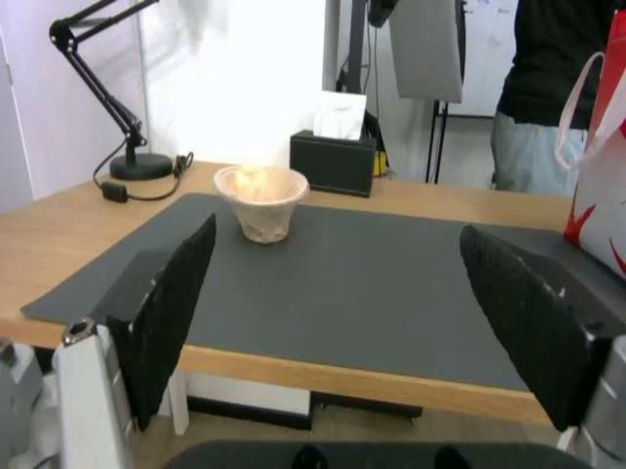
closer one (pixel (252, 157), pixel (470, 114))	pixel (252, 157)
depth at pixel (454, 319)	38.2 centimeters
larger camera distance pixel (297, 273) or pixel (329, 378)	pixel (297, 273)
pixel (291, 249) or pixel (517, 87) farther away	pixel (517, 87)
pixel (329, 378) → pixel (252, 157) length	71.7 centimeters
d(pixel (297, 273), pixel (291, 249))	5.9 centimeters
